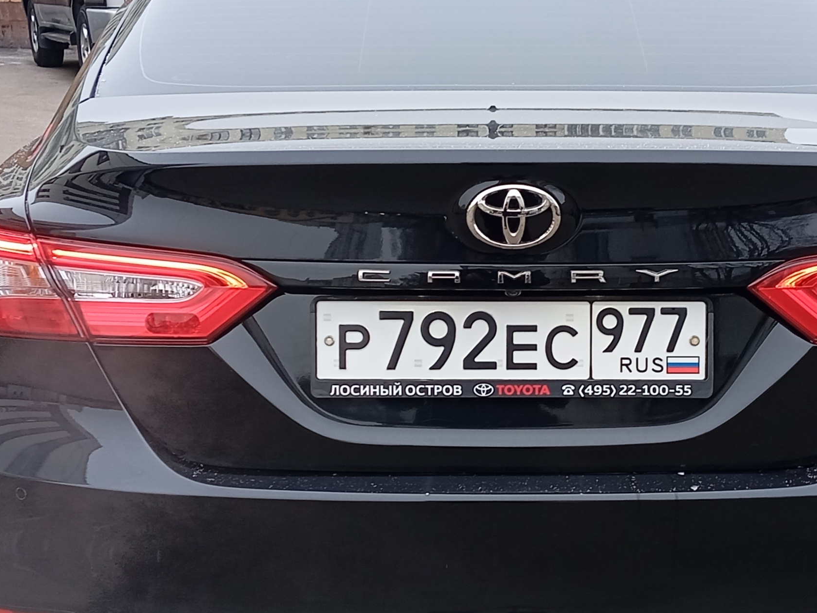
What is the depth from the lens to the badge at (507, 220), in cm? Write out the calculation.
Opposite edges: (464, 216), (563, 216)
Physical size across the view ~ 12.7 cm
Apparent size = 563 - 464 = 99 px
Focal length ~ 1600 px
Depth = focal length * physical size / apparent size = 1600 * 12.7 / 99 = 205.3 cm
